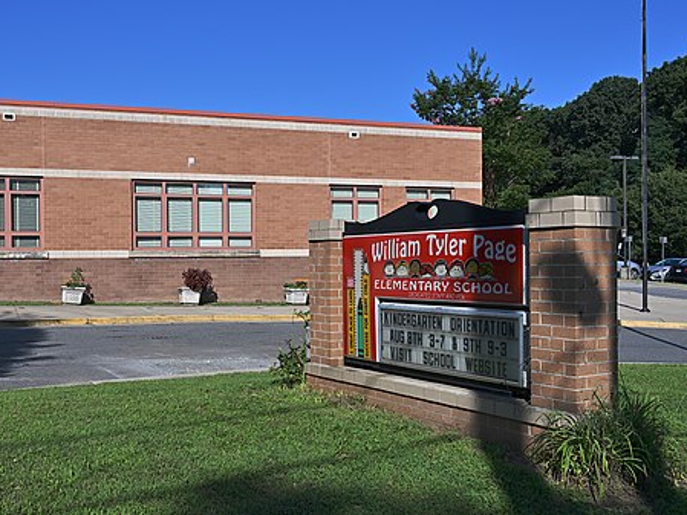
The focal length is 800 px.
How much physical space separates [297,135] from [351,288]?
19.1m

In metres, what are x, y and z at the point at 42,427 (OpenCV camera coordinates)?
(-2.51, 1.41, 6.55)

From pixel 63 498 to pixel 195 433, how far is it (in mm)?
1760

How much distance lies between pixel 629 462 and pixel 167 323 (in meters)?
15.6

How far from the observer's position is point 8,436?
621 cm

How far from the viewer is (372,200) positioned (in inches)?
1091

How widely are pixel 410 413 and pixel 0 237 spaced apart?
760 inches

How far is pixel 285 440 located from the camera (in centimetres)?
614

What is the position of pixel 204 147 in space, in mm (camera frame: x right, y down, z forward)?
(-4416, -3494, 25195)

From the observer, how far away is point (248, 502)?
470 centimetres

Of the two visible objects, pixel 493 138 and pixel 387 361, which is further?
pixel 493 138

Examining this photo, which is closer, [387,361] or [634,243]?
[387,361]

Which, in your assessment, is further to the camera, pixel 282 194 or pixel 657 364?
pixel 282 194

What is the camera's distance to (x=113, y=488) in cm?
488

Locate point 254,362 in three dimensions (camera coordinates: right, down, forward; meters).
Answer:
(-1.34, 1.59, 12.02)

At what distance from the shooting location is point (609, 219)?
18.3ft

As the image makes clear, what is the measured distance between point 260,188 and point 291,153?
1.56 metres

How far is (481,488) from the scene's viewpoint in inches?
199

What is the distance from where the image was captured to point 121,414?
7136mm

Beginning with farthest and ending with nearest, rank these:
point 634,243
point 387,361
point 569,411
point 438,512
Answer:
point 634,243, point 387,361, point 569,411, point 438,512

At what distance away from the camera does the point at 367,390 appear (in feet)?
24.4

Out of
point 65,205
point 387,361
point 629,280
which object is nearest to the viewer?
point 387,361

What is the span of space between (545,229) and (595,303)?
607 millimetres
